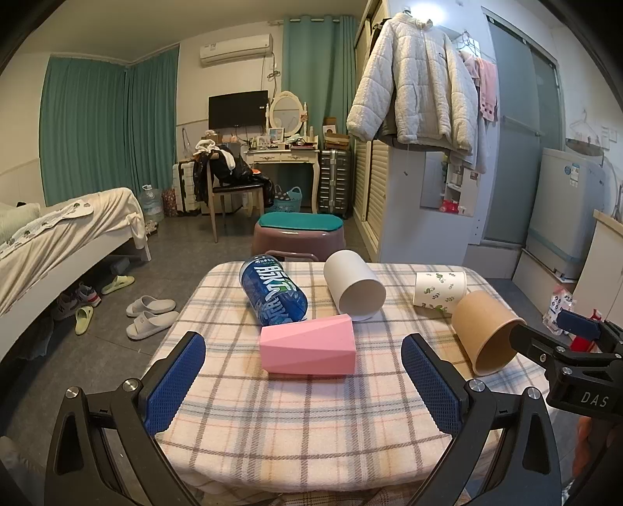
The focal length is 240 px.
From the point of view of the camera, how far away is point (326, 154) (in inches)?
83.76

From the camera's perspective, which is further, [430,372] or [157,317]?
[157,317]

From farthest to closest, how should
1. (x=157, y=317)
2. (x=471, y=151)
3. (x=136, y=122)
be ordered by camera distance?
(x=136, y=122), (x=157, y=317), (x=471, y=151)

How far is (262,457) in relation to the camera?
159 mm

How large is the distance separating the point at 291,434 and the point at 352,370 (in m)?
0.089

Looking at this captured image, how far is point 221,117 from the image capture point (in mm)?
2291

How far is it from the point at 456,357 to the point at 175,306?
1.217 meters

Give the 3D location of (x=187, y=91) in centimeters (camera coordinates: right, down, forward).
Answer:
(-145.5, -221.3, 217.1)

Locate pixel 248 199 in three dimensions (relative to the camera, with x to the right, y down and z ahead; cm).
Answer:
(-63.2, -78.1, 267.5)

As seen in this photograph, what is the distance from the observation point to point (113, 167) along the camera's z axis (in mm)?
2339

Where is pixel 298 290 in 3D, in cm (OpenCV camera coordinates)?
(-0.4, 3.0, 29.6)

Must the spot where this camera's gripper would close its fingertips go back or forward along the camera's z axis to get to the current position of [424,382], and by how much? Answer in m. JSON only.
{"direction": "back", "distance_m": 0.050}

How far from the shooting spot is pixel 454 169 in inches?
47.88

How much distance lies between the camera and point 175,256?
1.661 meters

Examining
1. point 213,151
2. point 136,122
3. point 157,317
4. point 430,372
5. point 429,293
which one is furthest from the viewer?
point 136,122

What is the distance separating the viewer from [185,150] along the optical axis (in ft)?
8.434

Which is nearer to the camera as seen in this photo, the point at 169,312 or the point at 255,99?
the point at 169,312

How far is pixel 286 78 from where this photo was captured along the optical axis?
2.068m

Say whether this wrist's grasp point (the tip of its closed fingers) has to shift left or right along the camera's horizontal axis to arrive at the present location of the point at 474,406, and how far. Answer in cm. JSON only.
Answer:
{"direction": "right", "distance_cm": 5.6}

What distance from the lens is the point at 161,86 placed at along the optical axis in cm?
214.2

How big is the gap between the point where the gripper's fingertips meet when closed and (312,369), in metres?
0.118

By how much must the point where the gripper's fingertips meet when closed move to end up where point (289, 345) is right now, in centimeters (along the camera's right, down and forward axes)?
(-1.3, 4.2, 9.5)

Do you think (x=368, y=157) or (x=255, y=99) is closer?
(x=368, y=157)

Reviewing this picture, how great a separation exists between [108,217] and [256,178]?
3.740 feet

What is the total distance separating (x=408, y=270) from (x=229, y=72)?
2.991 meters

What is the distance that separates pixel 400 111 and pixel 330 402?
1043mm

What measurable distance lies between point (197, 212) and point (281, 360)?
273.3cm
